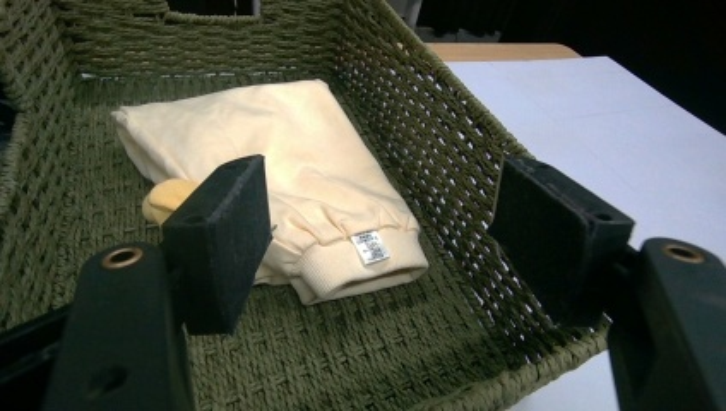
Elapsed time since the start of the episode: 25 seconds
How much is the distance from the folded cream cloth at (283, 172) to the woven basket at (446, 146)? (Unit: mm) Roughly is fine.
About 117 mm
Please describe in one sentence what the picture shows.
The picture shows a cream-coloured piece of fabric with a ribbed edge and a small white label, lying in a green woven basket beside a partly hidden yellow object, with two black gripper jaws in the foreground.
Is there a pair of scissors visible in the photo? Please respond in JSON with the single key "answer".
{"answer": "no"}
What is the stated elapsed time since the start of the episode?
The stated elapsed time is 25 seconds.
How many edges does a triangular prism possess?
A triangular prism possesses nine edges.
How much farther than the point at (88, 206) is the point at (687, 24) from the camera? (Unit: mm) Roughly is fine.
About 698 mm
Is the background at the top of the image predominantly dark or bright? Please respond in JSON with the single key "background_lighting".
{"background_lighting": "dark"}
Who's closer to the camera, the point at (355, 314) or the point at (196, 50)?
The point at (355, 314)
